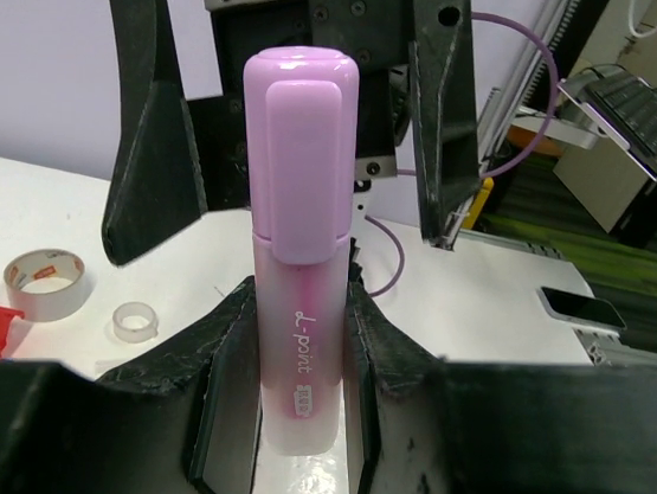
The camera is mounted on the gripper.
Q: From this vantage point, how far off is pixel (251, 417)? [centimetres] Return JSON.
A: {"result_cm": 12.4}
Q: Give the depth of pixel (575, 319) relative to the camera. [centimetres] Return JSON.
A: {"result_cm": 81.2}
Q: Of pixel (609, 159) and pixel (134, 78), is the latter farther from the camera? Return JSON.
A: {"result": false}
Q: Could you estimate how far pixel (596, 151) is from the camera? [centimetres] Return JSON.
A: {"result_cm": 349.6}
